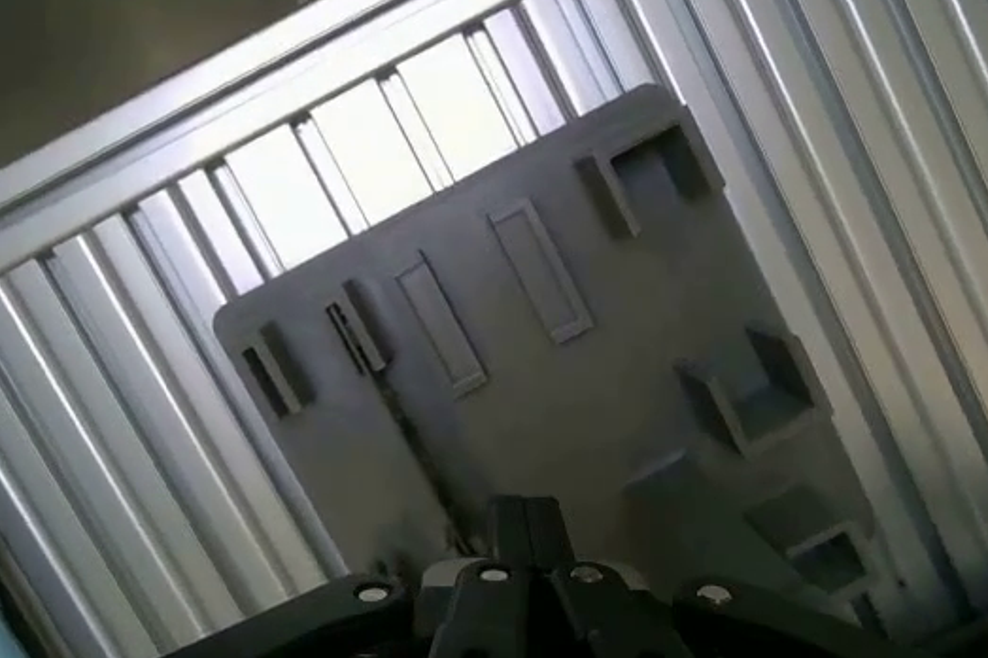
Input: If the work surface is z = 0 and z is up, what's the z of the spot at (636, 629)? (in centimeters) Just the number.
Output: 22.3
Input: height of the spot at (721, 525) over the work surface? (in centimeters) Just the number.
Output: 6.7
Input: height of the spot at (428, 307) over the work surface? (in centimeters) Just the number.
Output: 1.7
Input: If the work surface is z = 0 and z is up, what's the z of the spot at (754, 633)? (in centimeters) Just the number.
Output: 22.0
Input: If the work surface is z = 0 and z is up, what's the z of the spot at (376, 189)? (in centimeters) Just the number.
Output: 0.0
